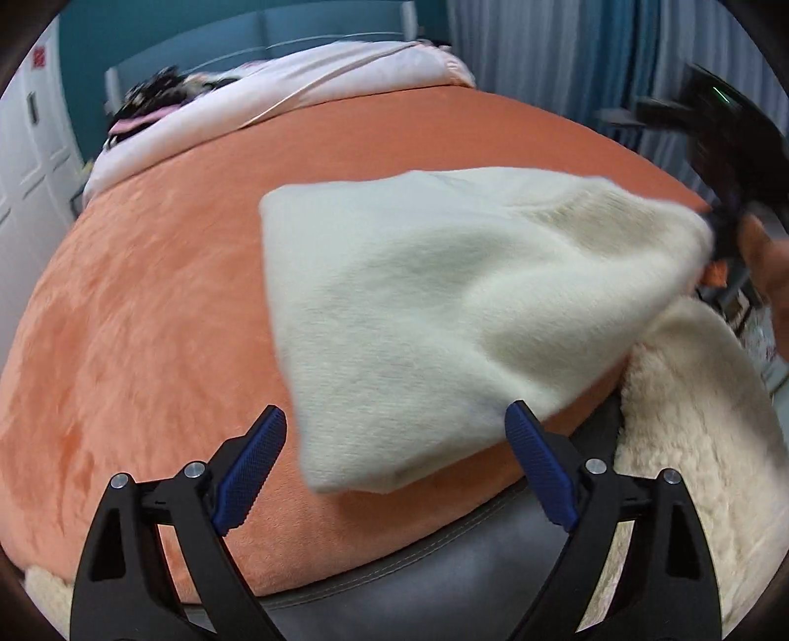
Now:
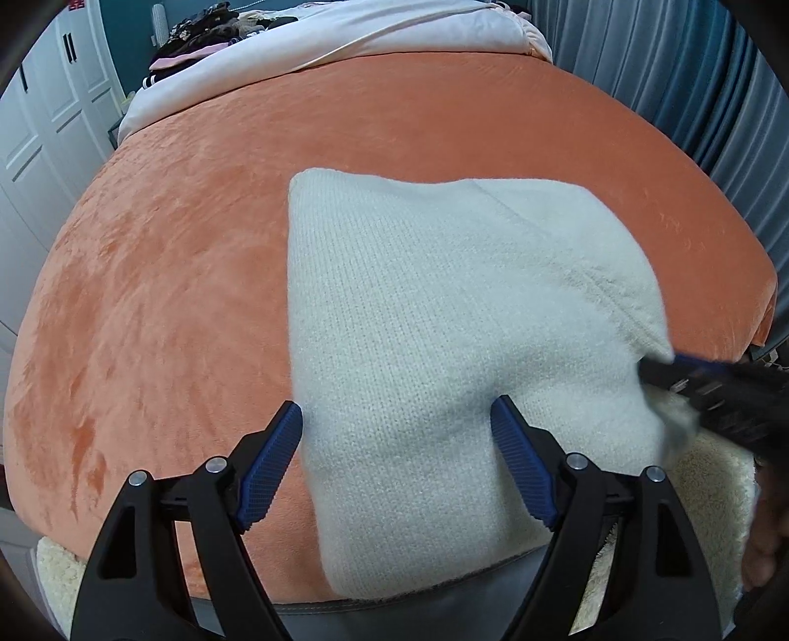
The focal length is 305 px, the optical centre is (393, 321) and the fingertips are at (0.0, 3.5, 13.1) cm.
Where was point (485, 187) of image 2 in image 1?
[433, 173]
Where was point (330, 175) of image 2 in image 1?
[295, 187]
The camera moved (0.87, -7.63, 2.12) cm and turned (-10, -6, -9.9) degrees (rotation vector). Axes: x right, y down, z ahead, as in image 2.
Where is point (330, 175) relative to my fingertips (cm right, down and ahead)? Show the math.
Match in image 1: (295, 187)
Lens distortion: too large to triangulate
Depth by eye ≈ 21.7 cm
Right of the camera ≈ -4.9 cm
Down from the camera ≈ -11.5 cm
From the fingertips = (right, down, depth) - fingertips = (-4.9, -11.5, 21.7) - (0.0, 3.5, 13.1) = (-4.9, -15.0, 8.6) cm
Is that point where the fingertips would close? no
